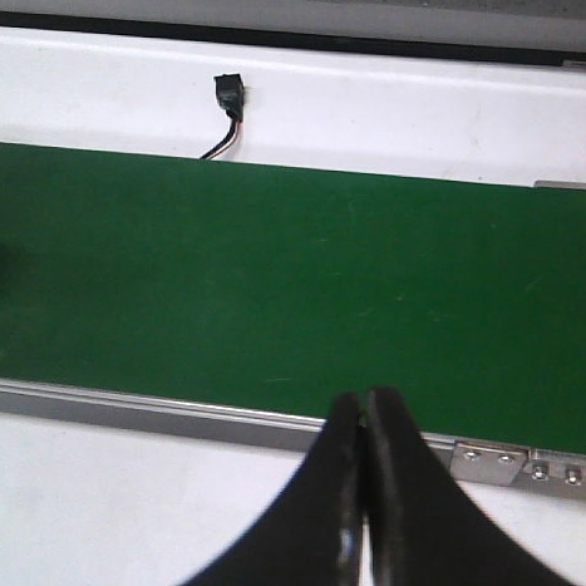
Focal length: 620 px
### lateral offset of the small black connector @ 229,84 from the gripper fingers?
left 110mm

### Forward distance along the gripper's pointing direction, fingertips to the small black connector @ 229,84?
403mm

### Find the gripper-frame vertical offset from the pointing axis to the small black connector @ 229,84.
up 37mm

